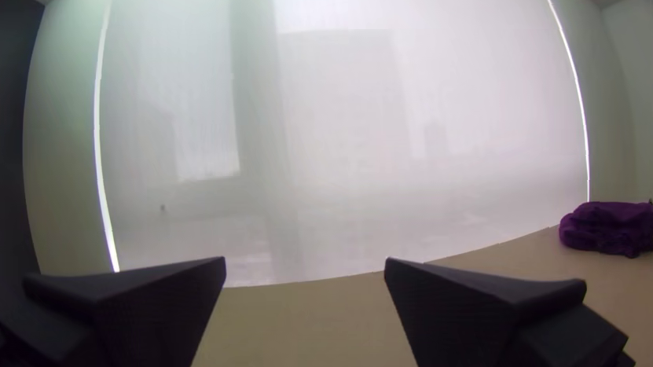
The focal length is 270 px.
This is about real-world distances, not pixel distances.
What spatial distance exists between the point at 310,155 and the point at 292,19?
0.377 metres

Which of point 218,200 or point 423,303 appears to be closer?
point 423,303

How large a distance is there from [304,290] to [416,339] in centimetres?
46.9

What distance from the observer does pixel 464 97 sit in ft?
2.282

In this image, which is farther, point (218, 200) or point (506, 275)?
point (218, 200)

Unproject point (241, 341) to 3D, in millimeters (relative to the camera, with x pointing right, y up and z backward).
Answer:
(-122, -234, -339)

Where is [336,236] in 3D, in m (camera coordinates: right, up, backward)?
(0.027, -0.138, -0.692)

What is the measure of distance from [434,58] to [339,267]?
0.644m

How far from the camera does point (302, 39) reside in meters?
0.637

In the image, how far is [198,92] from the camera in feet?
2.028

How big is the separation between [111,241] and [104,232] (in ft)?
0.124

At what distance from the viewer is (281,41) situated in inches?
24.86

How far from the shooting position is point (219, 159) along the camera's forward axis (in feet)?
2.102

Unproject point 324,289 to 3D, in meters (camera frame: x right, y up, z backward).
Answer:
(-0.001, -0.209, -0.508)

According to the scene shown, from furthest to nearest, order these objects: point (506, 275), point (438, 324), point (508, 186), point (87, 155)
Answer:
point (508, 186), point (87, 155), point (506, 275), point (438, 324)

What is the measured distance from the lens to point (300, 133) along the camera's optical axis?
658mm

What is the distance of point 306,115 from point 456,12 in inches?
24.26

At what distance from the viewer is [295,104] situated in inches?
25.59

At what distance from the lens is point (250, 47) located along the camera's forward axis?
0.623 meters

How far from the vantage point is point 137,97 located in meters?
0.598

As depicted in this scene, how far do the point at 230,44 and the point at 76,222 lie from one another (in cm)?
74.4

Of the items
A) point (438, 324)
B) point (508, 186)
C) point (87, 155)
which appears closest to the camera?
point (438, 324)

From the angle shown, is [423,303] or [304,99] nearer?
[423,303]
